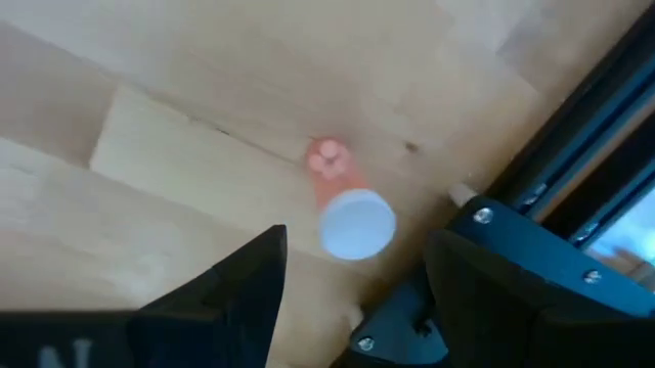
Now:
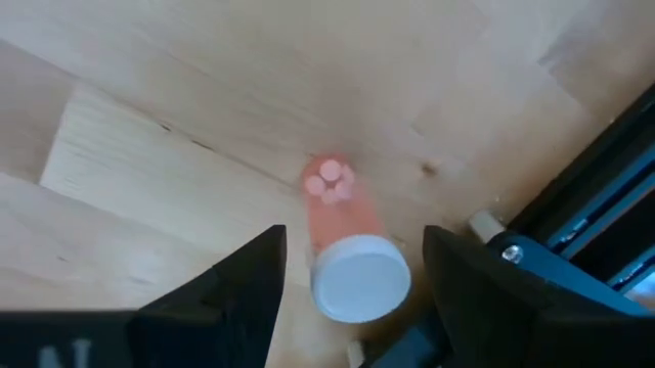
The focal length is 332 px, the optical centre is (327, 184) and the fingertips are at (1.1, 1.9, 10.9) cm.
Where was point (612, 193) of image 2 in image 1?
[565, 160]
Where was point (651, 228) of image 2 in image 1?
[602, 191]
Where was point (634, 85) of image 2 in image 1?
[577, 71]
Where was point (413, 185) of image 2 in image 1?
[399, 161]
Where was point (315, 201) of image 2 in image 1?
[318, 176]
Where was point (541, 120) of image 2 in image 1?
[503, 102]
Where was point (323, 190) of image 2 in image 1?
[324, 166]
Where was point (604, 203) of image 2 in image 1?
[559, 169]
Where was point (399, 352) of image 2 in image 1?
[392, 306]
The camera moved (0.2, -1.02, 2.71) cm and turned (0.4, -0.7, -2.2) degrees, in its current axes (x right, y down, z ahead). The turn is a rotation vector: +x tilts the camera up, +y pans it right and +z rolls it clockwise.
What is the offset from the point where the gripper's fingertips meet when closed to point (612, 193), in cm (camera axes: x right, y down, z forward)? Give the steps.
Match in image 1: (565, 160)
Lens distortion: small
With the camera's turn undone = (565, 160) rotated by (-0.4, 0.7, 2.2) degrees = (572, 171)
Shift in x = 572 - 612 = -40 px
Pixels from centre = 572 - 327 = 245 px
Depth = (focal length * move right - pixels from centre * move ahead) / shift = (332 * 0.2 - 245 * 2.71) / (-40) = (66.4 - 663.95) / (-40) = -597.55 / (-40) = 14.9 cm
Right of the camera ≈ 13.0 cm
Down from the camera ≈ 0.4 cm
From the fingertips = (right, down, depth) - fingertips = (13.0, 0.4, 14.9) - (1.1, 1.9, 10.9) = (11.9, -1.5, 4.0) cm
Between the fingers? no
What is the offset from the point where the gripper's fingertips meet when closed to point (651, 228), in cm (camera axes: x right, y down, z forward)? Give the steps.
Match in image 1: (602, 191)
Lens distortion: small
With the camera's turn undone = (602, 191) rotated by (-0.4, 0.7, 2.2) degrees = (608, 204)
Shift in x = 608 - 651 = -43 px
Pixels from centre = 608 - 327 = 281 px
Depth = (focal length * move right - pixels from centre * move ahead) / shift = (332 * 0.2 - 281 * 2.71) / (-43) = (66.4 - 761.51) / (-43) = -695.11 / (-43) = 16.2 cm
Right of the camera ≈ 16.0 cm
Down from the camera ≈ 2.2 cm
From the fingertips = (right, down, depth) - fingertips = (16.0, 2.2, 16.2) - (1.1, 1.9, 10.9) = (14.9, 0.3, 5.3) cm
Between the fingers? no
